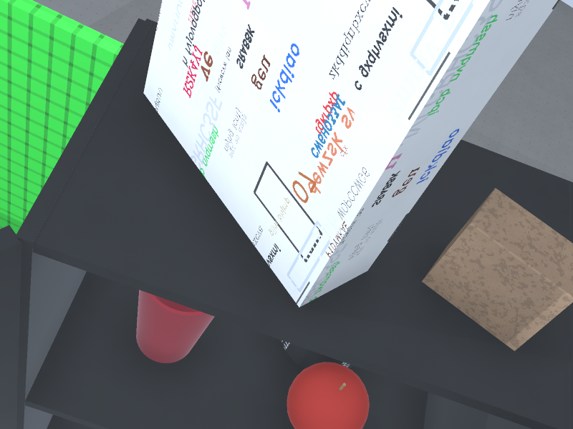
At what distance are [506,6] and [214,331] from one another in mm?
488

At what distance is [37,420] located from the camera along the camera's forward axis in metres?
0.769

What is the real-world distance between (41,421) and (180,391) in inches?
7.99

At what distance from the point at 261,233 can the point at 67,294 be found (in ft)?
0.828

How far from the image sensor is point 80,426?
2.909 feet

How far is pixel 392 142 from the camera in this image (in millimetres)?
359

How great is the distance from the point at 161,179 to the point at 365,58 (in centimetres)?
19.7

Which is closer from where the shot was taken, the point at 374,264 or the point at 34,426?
the point at 374,264

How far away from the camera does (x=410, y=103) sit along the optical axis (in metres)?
0.341

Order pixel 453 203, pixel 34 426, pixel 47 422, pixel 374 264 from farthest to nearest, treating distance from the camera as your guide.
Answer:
1. pixel 47 422
2. pixel 34 426
3. pixel 453 203
4. pixel 374 264

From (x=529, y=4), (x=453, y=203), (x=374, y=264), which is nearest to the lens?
(x=529, y=4)

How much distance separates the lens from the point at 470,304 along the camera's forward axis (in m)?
0.503

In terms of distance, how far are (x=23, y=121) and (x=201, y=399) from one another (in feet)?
1.688

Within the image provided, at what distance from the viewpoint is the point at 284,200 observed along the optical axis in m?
0.449

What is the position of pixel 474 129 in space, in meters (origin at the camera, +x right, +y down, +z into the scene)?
(0.640, -0.289, 2.682)

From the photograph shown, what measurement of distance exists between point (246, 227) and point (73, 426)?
500 mm

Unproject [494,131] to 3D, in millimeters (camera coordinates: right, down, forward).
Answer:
(715, -287, 2707)

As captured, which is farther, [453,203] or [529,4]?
[453,203]

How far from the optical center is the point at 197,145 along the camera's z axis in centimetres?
50.8

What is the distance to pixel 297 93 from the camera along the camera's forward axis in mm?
403

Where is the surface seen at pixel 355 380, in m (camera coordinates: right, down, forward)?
(0.059, 0.141, 0.671)

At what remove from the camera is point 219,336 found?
72.6 cm
